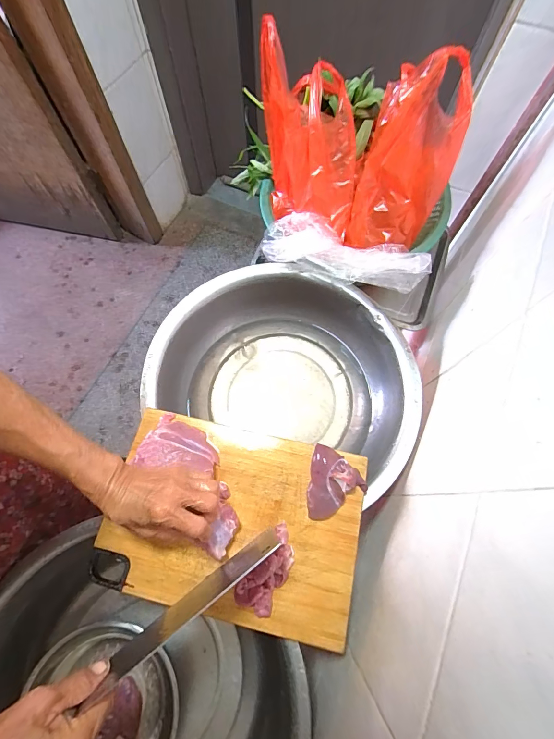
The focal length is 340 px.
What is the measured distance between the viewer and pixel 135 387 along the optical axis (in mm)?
1204

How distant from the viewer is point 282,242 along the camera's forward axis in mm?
586

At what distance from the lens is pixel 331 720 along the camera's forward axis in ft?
1.286

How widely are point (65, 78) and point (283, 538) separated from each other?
1.276 meters

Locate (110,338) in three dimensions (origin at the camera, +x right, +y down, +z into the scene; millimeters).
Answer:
(-625, -115, 1277)

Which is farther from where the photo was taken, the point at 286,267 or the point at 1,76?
the point at 1,76

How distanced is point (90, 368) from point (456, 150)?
4.055 ft

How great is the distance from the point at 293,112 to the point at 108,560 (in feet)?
2.525

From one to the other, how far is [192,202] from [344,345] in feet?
3.793

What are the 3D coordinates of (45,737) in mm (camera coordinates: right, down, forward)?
(-170, 271, 250)

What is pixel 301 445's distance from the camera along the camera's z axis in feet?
1.598

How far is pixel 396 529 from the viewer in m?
0.437

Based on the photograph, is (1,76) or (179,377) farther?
(1,76)

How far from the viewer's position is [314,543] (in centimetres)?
43.7

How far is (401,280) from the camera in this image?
1.926ft

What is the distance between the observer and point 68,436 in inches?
13.83

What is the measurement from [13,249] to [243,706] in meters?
1.737

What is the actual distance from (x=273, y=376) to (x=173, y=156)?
3.718 ft

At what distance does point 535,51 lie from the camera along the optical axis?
1.991 feet

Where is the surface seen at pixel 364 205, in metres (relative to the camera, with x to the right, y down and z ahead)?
(0.151, -0.284, 0.590)

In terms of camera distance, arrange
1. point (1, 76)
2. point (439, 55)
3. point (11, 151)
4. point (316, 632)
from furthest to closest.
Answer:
point (11, 151), point (1, 76), point (439, 55), point (316, 632)

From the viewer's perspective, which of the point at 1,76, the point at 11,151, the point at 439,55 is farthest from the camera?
the point at 11,151
